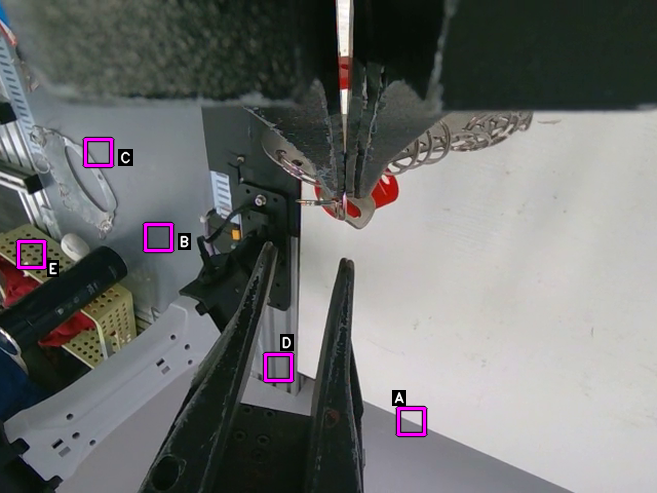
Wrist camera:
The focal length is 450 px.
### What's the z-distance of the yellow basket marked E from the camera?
83.7 cm

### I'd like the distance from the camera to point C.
66.7 cm

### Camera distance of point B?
71.2 cm

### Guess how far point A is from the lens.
72.5 cm

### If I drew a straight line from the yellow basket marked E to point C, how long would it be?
31.1 cm

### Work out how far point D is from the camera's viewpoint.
75.6 cm

